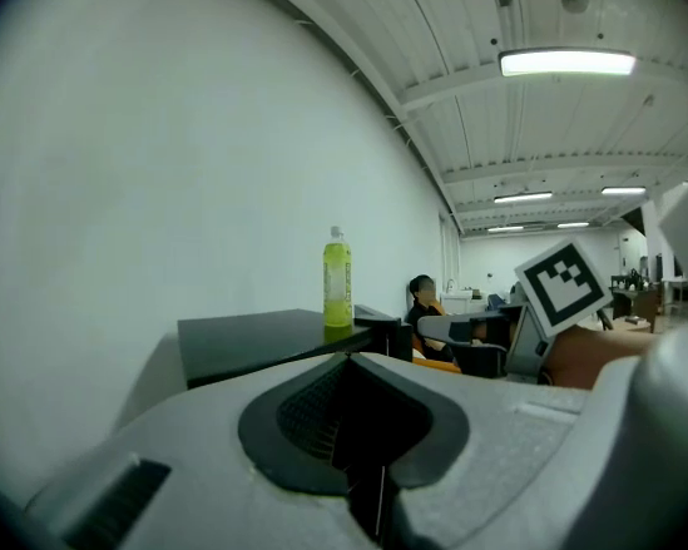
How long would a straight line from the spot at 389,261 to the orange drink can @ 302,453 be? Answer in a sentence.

I can't spot any orange drink can.

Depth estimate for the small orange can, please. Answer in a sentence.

I don't see a small orange can.

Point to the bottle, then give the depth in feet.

337,277, 1.3 ft

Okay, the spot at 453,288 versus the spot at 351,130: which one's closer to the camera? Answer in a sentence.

The closer one is the spot at 351,130.

